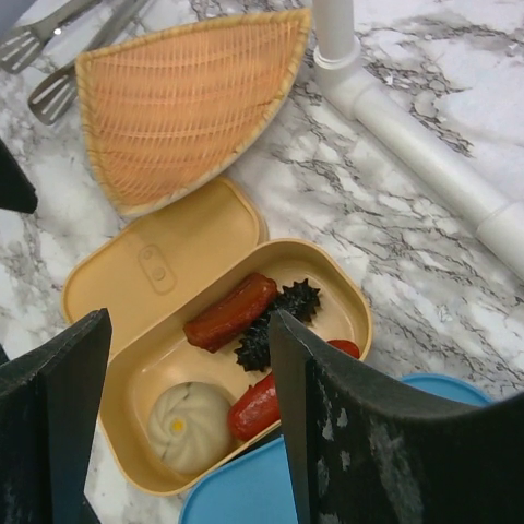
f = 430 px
Imagine arms parked at each side of the frame. Which arm, left or right, would need to stretch more to reach the lid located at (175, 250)?
Answer: right
Treated as a south-up map, would the red sausage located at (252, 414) lie to the north of the lid?
Answer: yes
If the camera turned away from the lid by mistake, from which edge of the view would the lid leave, left or right?
Answer: left
Tearing strips off a print of this image starting at its top, which of the red sausage or the lid is torn away first?
Answer: the lid
